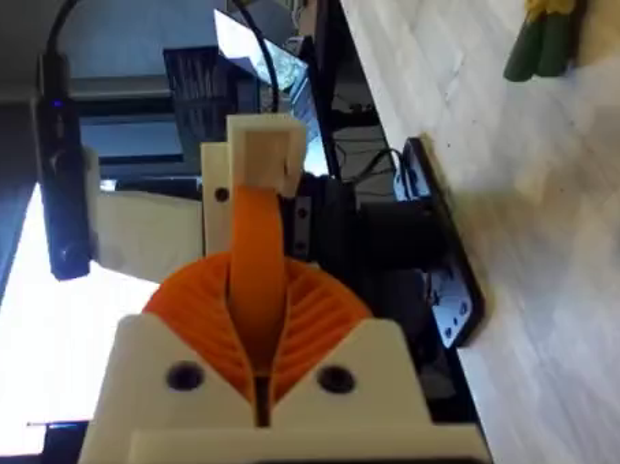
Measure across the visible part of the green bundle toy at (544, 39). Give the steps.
Real size ≈ 3.2 cm
Edge pixels: (519, 34), (577, 47)
Size in pixels = √((577 - 519)² + (47 - 34)²) = 59 px
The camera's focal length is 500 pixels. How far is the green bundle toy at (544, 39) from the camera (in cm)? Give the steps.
Depth = focal length · real size / size in pixels = 500 · 3.2 / 59 = 27.1 cm
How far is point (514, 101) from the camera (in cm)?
32.6
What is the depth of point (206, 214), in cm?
27.6
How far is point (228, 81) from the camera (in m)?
2.263
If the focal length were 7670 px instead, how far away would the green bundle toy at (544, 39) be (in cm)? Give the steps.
Depth = focal length · real size / size in pixels = 7670 · 3.2 / 59 = 416.0 cm
